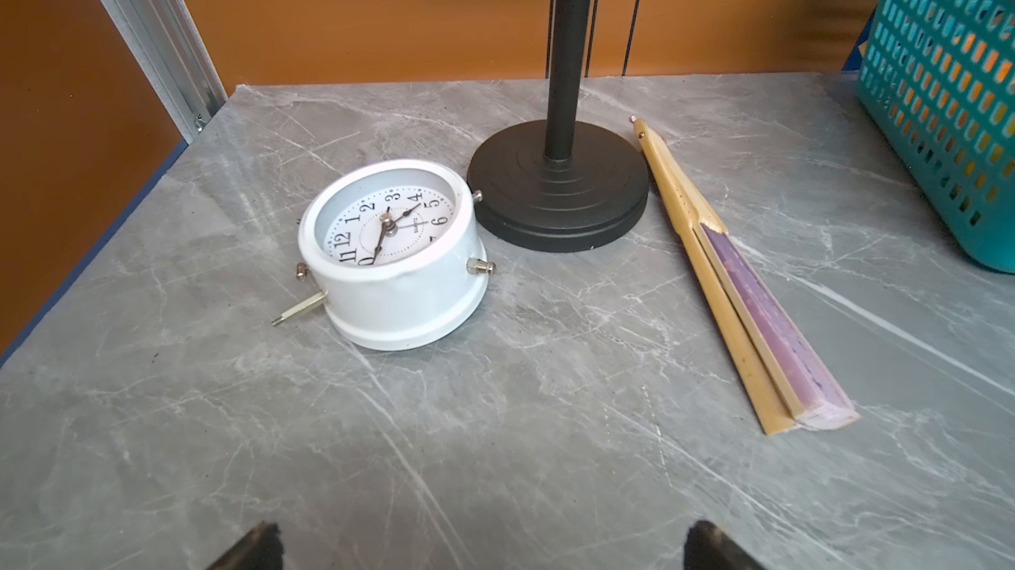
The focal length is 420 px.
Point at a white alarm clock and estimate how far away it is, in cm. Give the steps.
Pixel: (388, 228)
Edges: (371, 347), (418, 160)
Size in the image = sqrt((418 - 371)^2 + (347 - 160)^2) = 193 px
True size ≈ 9.1 cm
Depth = focal length * true size / size in the image = 420 * 9.1 / 193 = 19.8 cm
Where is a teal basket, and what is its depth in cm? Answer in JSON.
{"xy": [978, 83], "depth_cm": 20.6}
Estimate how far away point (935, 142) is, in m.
0.237
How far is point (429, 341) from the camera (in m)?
0.196
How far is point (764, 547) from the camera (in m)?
0.147
